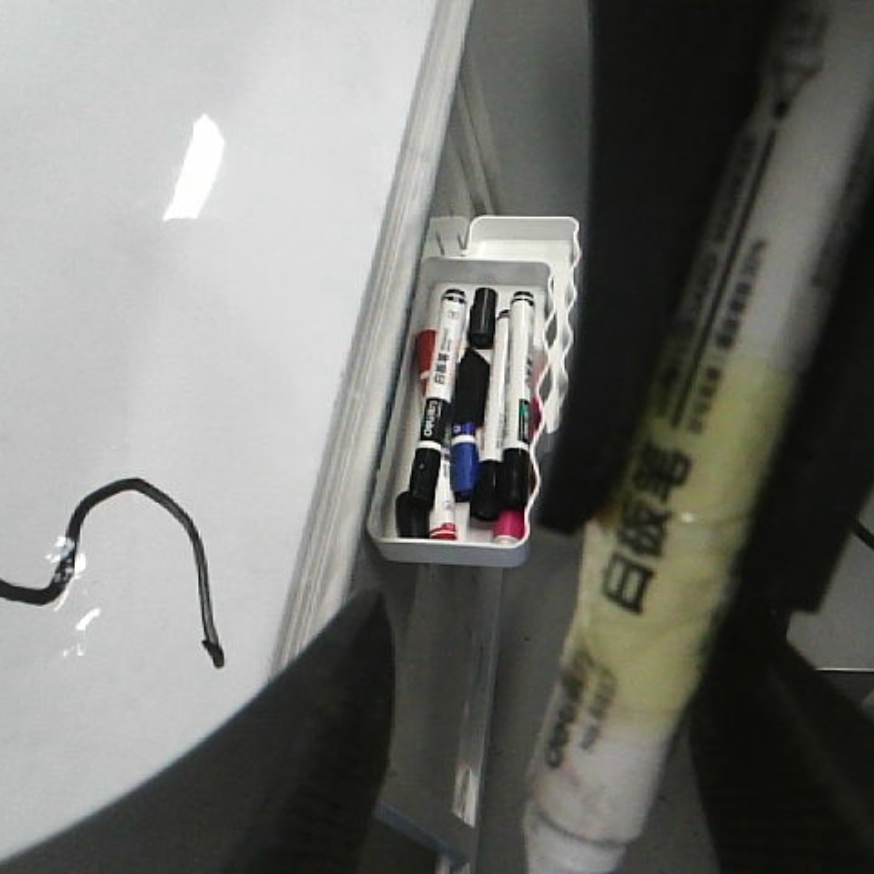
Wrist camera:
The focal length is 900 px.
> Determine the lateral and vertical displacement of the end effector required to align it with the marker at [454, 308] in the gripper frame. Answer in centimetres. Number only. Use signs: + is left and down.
[4.9, 6.5]
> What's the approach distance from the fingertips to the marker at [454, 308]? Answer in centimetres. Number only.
43.0
